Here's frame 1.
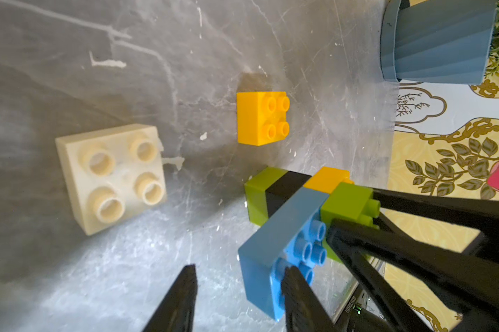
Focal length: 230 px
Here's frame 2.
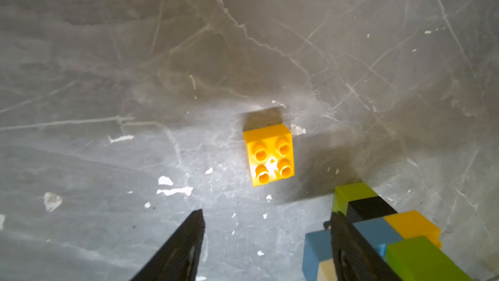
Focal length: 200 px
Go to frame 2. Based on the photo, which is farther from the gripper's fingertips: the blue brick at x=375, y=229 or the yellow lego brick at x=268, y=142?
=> blue brick
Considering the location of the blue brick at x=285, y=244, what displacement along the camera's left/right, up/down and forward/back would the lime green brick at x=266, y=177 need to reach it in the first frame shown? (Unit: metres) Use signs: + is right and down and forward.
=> (0.002, 0.024, -0.057)
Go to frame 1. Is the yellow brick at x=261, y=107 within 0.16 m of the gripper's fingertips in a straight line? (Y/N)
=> Y
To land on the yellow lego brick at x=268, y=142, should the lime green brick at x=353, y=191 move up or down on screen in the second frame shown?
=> up
